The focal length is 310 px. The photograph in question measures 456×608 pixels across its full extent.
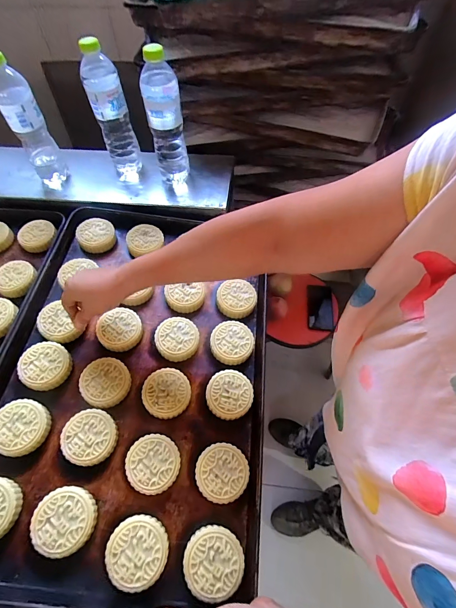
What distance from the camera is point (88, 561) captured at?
38.0 cm

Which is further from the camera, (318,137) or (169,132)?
(318,137)

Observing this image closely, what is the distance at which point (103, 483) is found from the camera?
0.419 meters

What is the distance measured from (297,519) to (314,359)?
0.610m

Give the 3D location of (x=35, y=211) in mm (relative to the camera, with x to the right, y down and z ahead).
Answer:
(-410, -196, 651)

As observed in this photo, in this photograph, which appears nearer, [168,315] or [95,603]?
[95,603]

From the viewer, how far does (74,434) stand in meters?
0.419

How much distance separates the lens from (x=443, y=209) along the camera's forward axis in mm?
200

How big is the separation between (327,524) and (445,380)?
3.231ft

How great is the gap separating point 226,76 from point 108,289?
1.887 ft

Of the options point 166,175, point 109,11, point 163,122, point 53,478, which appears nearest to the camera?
point 53,478

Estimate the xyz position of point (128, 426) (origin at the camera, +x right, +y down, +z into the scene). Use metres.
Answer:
(-0.148, 0.180, 0.452)

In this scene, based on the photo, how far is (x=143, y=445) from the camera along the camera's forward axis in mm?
422

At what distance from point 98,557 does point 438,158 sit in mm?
534

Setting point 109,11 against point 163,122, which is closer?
point 163,122

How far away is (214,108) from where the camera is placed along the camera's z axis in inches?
28.53

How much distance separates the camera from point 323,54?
0.672 meters

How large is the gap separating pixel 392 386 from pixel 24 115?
2.275 feet

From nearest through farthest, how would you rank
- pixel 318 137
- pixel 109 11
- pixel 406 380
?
pixel 406 380 → pixel 318 137 → pixel 109 11

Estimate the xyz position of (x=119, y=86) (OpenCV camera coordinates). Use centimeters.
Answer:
(-19.3, -38.5, 54.8)

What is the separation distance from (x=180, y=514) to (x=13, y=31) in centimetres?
145.0

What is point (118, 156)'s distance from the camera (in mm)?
646

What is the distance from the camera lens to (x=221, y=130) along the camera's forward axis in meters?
0.809
